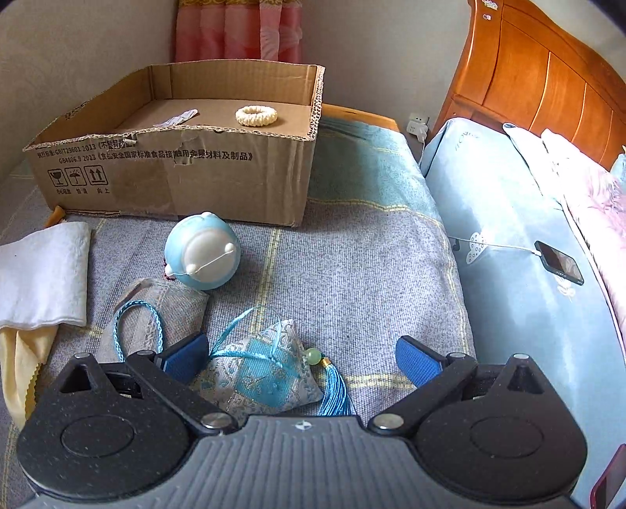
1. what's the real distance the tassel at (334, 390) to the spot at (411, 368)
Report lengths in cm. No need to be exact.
5 cm
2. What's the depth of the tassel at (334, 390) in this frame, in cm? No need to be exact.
15 cm
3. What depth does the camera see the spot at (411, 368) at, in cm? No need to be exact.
11 cm
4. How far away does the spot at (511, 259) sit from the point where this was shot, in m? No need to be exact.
0.49 m
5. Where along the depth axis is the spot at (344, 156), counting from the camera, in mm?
299 mm
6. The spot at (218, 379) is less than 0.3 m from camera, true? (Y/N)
Y
